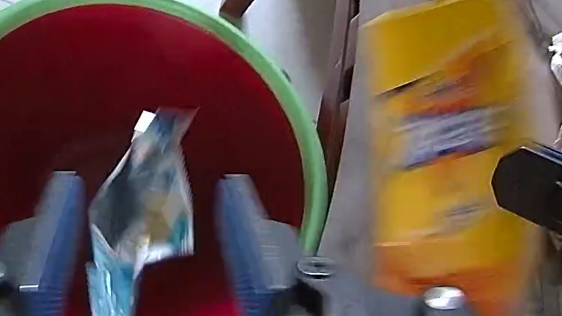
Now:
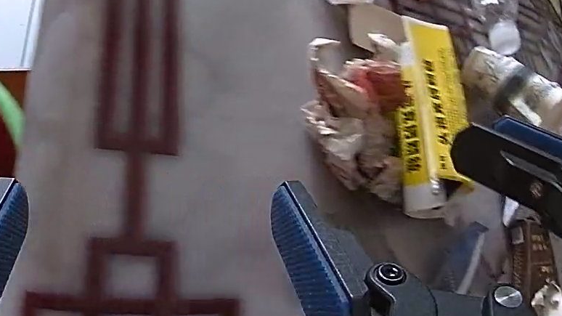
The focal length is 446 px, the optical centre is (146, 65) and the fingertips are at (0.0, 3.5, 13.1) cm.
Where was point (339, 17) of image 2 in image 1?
[560, 98]
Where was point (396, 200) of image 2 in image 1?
out of view
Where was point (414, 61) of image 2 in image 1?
out of view
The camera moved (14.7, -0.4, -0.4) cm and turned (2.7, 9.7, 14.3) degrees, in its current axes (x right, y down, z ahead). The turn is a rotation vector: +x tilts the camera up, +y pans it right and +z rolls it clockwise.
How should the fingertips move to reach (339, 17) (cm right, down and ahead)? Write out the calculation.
Same point in image 1: (560, 98)
Lens distortion: too large to triangulate
Estimated depth ≈ 30.1 cm
Right of the camera ≈ 14.0 cm
Down from the camera ≈ -3.5 cm
From the fingertips = (right, down, depth) - fingertips = (14.0, -3.5, 30.1) - (0.0, 3.5, 13.1) = (14.0, -7.0, 17.0) cm
Between the fingers? no
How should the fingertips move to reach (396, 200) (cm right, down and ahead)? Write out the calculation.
Same point in image 1: out of view, so can't triangulate
Estimated depth ≈ 23.1 cm
Right of the camera ≈ 15.2 cm
Down from the camera ≈ 8.2 cm
From the fingertips = (right, down, depth) - fingertips = (15.2, 8.2, 23.1) - (0.0, 3.5, 13.1) = (15.2, 4.7, 10.0) cm
Between the fingers? no
